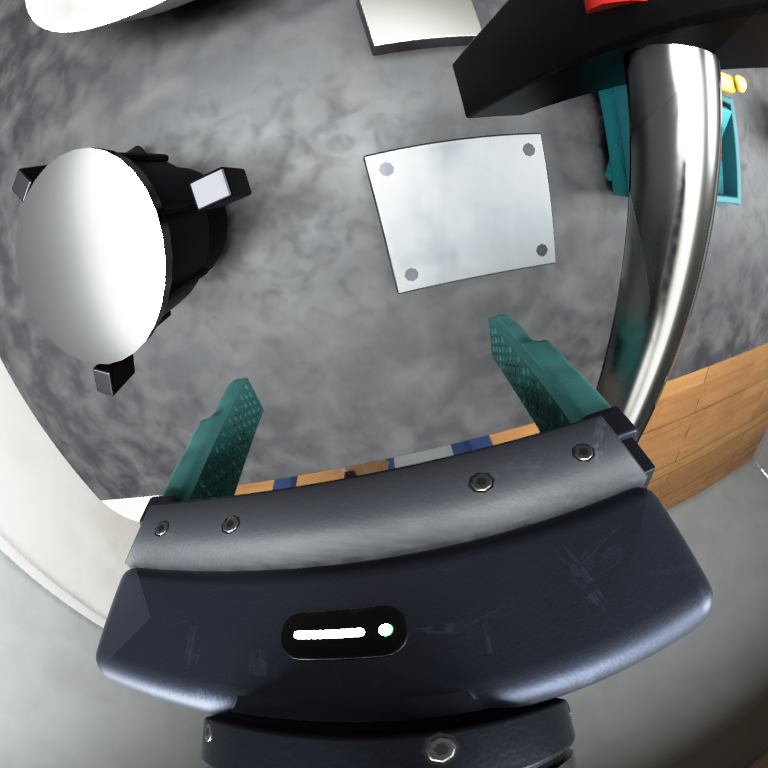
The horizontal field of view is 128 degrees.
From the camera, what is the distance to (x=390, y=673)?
0.034 m

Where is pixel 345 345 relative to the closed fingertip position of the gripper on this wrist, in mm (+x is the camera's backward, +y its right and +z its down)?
(-180, -30, -29)

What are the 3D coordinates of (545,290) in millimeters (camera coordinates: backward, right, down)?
(-310, 161, -93)

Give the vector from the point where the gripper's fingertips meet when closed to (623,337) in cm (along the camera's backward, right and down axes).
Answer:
(6.4, 8.1, -0.6)

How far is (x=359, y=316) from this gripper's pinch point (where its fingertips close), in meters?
0.174

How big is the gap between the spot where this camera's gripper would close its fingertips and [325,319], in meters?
0.179

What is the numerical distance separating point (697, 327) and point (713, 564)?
342.8cm

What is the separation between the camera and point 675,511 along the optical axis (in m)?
2.415

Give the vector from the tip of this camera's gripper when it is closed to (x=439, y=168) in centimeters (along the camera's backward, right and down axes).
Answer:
(-7.7, 5.0, -15.9)

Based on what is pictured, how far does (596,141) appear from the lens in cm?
22.6

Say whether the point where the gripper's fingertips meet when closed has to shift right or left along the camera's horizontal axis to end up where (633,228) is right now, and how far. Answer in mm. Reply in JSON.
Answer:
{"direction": "right", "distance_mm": 74}

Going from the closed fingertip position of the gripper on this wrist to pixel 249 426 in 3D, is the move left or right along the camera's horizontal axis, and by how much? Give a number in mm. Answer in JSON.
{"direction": "left", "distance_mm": 52}

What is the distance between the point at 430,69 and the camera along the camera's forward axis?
198 mm

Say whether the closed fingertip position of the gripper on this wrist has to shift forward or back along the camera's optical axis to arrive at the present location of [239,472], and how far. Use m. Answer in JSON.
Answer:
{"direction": "back", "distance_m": 0.028}

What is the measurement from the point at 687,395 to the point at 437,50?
249.1cm

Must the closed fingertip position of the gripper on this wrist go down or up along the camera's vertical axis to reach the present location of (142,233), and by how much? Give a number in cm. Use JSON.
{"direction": "up", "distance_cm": 6.9}

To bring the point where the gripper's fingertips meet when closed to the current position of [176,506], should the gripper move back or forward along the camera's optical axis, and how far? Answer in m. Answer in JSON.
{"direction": "back", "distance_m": 0.083}

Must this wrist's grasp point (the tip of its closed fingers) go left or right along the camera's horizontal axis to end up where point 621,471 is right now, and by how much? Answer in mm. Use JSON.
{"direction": "right", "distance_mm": 49}

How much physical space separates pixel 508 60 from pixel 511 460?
0.438ft

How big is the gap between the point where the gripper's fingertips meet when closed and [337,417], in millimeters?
235
